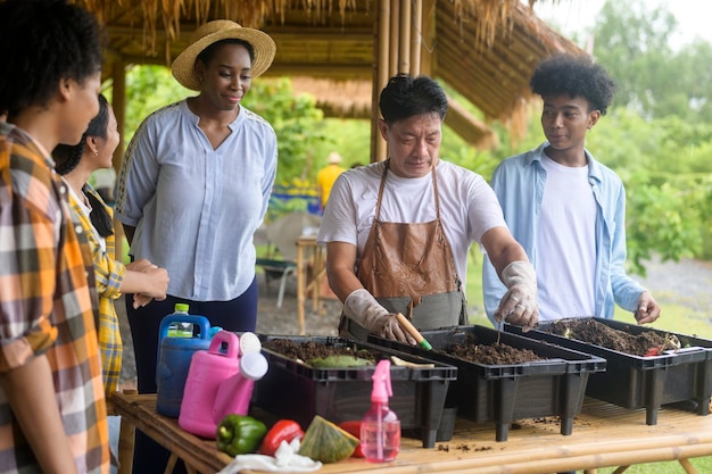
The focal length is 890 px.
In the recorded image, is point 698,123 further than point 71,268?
Yes

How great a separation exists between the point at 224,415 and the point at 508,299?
3.17ft

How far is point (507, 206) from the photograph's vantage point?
3.42m

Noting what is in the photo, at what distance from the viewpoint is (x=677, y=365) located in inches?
100

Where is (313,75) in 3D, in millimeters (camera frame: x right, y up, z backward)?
(-502, 1900, -10484)

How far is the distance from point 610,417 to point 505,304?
1.44 ft

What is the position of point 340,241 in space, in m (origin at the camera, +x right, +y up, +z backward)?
(-0.05, -0.02, -3.01)

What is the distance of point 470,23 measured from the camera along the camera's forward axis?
23.6 ft

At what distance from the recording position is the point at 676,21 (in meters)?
35.5

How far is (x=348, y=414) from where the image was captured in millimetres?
2104

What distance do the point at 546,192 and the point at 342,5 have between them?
213 cm

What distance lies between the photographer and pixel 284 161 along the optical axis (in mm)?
15656

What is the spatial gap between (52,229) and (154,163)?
164 cm

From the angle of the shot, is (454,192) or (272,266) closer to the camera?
(454,192)

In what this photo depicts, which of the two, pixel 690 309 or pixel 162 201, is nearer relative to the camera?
pixel 162 201

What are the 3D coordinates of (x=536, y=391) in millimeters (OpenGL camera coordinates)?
(468, -402, -2314)

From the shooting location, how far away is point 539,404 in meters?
2.32

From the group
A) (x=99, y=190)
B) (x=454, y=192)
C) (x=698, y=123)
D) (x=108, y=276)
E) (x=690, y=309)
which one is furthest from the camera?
(x=698, y=123)

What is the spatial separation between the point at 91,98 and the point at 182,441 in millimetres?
863

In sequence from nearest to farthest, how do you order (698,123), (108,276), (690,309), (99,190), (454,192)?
(108,276), (454,192), (99,190), (690,309), (698,123)

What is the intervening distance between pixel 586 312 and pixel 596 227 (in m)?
0.32

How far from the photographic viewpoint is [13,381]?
164 cm

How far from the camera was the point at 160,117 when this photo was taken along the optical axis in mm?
3268
